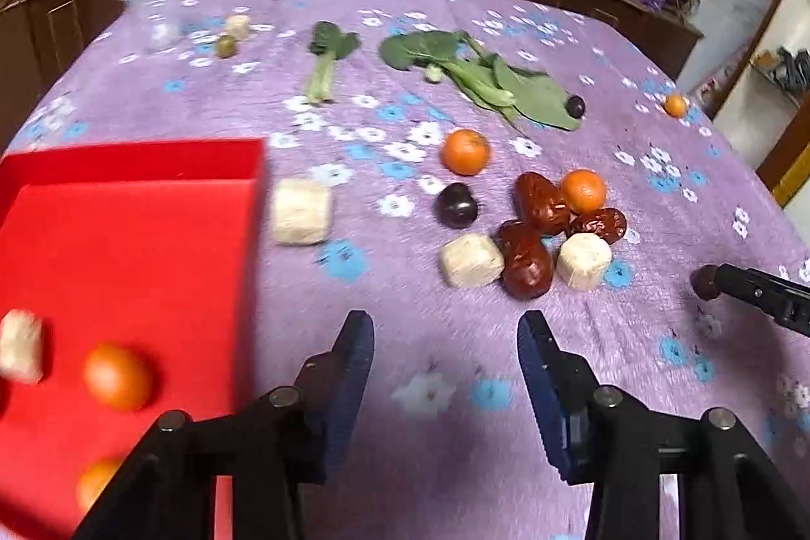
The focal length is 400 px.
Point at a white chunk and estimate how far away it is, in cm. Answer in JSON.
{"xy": [303, 206], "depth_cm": 19.3}
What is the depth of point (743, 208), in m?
0.357
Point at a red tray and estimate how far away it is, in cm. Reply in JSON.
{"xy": [125, 244], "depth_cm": 17.4}
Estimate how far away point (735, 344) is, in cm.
22.8
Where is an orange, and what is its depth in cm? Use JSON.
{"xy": [466, 152], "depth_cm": 26.1}
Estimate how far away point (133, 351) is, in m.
0.140
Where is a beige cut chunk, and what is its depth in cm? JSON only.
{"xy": [584, 259], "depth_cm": 22.1}
